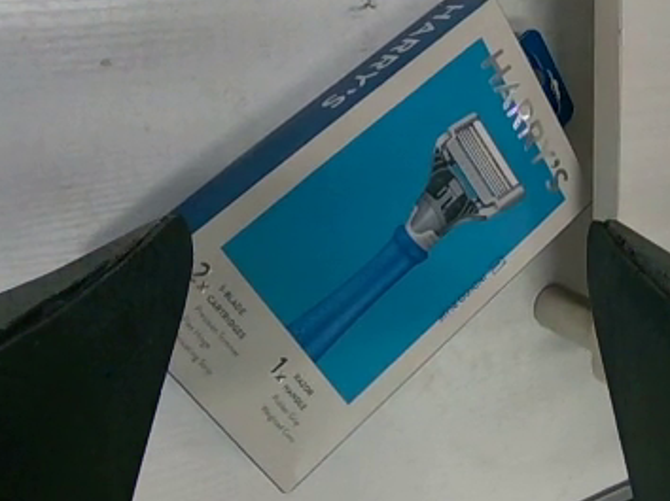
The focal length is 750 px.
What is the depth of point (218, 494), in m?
0.31
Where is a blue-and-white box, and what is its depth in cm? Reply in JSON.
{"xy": [371, 224], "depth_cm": 29.2}
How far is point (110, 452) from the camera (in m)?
0.11
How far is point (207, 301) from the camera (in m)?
0.26
